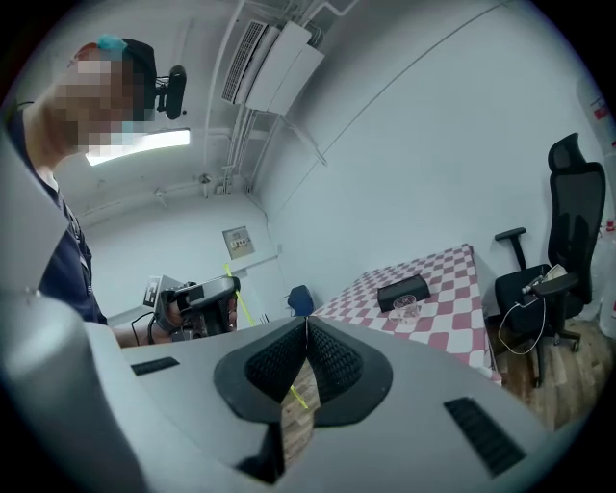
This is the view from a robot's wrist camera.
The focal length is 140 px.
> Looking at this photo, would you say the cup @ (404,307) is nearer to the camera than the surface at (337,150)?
Yes
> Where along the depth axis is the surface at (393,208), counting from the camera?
Roughly 1.11 meters
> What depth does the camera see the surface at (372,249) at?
Roughly 1.37 meters
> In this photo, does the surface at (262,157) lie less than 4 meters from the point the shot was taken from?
Yes
